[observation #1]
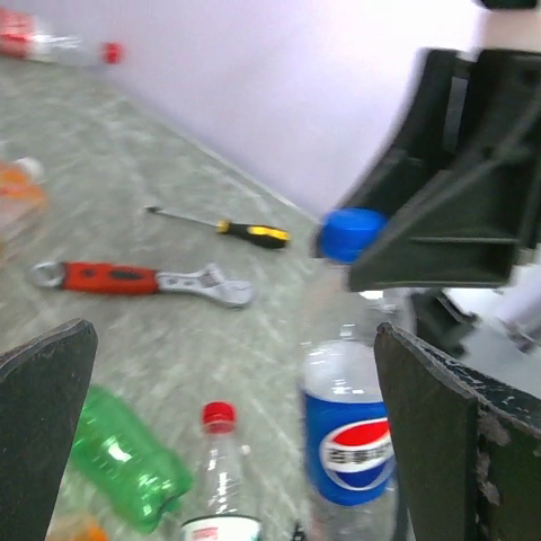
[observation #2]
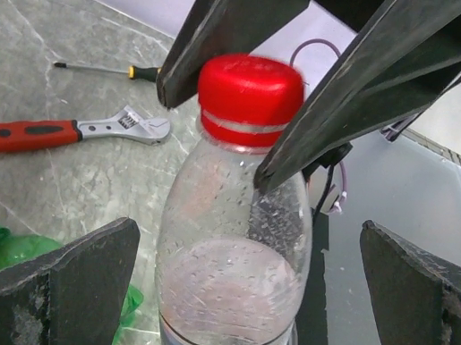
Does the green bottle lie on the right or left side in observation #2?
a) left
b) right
a)
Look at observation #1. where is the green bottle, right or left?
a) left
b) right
a)
